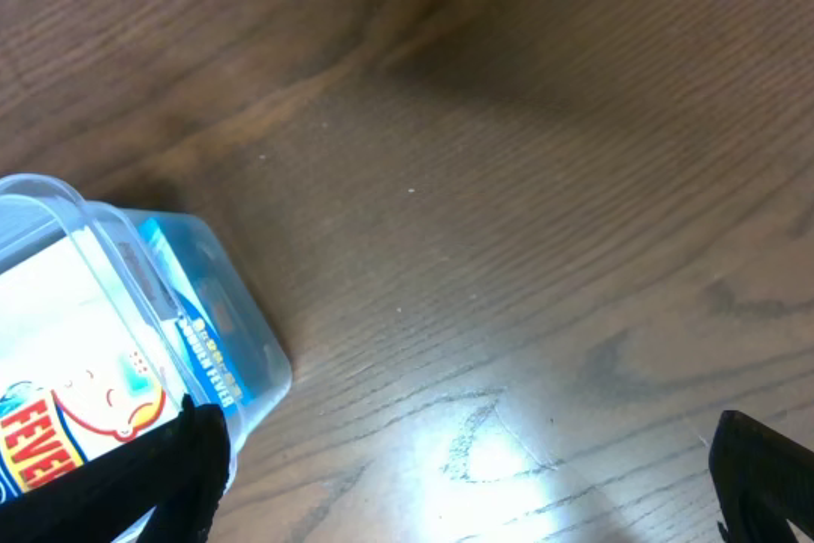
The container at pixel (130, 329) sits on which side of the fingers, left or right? left
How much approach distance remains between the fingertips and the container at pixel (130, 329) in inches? 3.7
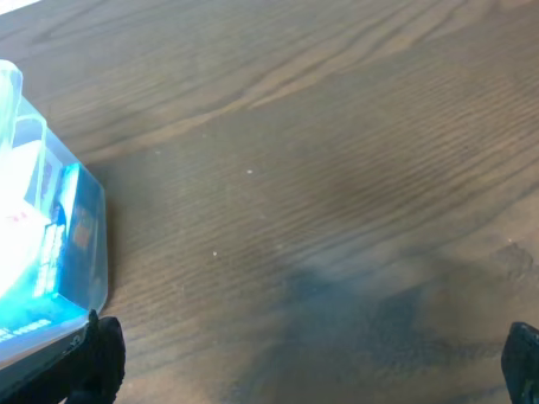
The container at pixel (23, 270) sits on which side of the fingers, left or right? left
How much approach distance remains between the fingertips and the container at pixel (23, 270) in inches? 4.1
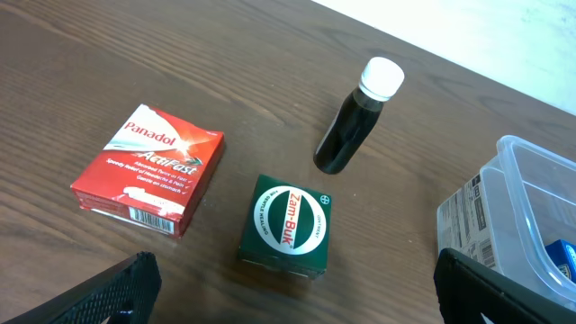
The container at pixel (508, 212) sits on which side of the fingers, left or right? right
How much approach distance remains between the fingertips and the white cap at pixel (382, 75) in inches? 6.1
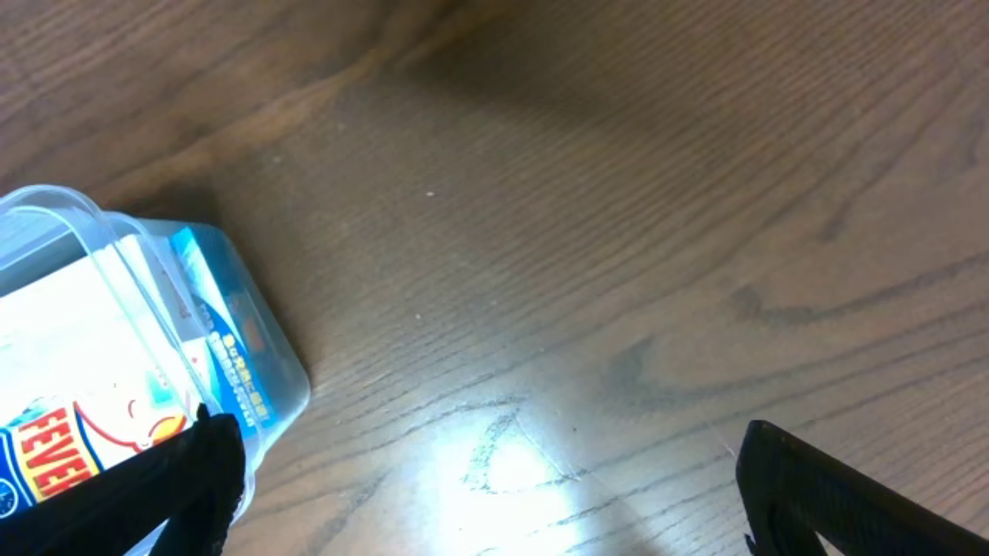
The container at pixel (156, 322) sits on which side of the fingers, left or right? left
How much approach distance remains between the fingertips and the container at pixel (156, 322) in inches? 3.9
